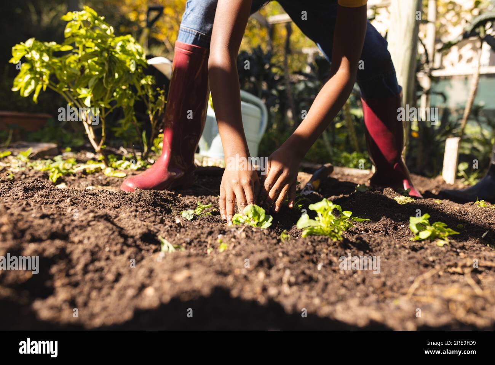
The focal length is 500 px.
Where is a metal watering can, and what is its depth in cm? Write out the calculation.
Location: (211, 127)
Edges: (147, 61), (260, 141)
Size in pixels = √((260 - 147)² + (141 - 61)²) = 138 px
Actual size ≈ 40.8 cm
Depth = focal length · actual size / size in pixels = 500 · 40.8 / 138 = 147.8 cm
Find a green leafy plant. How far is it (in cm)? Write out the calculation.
Location: (89, 73)
Edges: (15, 45), (163, 103)
Size in pixels = √((163 - 15)² + (103 - 45)²) = 159 px
Actual size ≈ 36.1 cm
Depth = focal length · actual size / size in pixels = 500 · 36.1 / 159 = 113.5 cm
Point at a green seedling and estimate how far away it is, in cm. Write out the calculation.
Location: (327, 221)
Edges: (297, 222), (369, 219)
Size in pixels = √((369 - 297)² + (222 - 219)²) = 72 px
Actual size ≈ 10.6 cm
Depth = focal length · actual size / size in pixels = 500 · 10.6 / 72 = 73.6 cm
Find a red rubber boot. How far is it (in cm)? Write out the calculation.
Location: (179, 123)
Edges: (162, 189), (200, 47)
Size in pixels = √((200 - 162)² + (189 - 47)²) = 147 px
Actual size ≈ 30.1 cm
Depth = focal length · actual size / size in pixels = 500 · 30.1 / 147 = 102.4 cm
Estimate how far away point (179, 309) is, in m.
0.572
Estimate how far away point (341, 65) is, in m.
0.866
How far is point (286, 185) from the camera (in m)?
0.809
